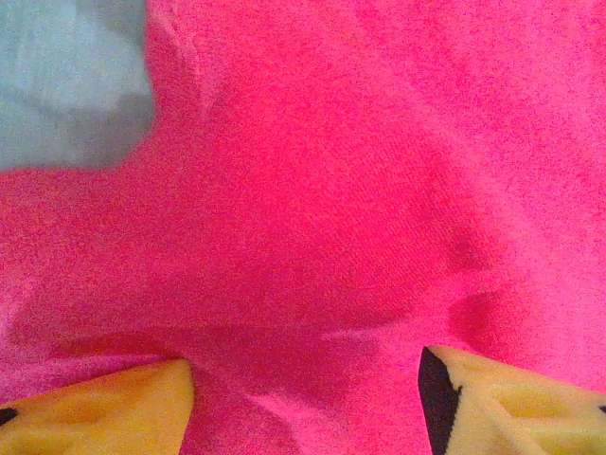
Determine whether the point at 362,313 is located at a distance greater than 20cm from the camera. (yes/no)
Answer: No
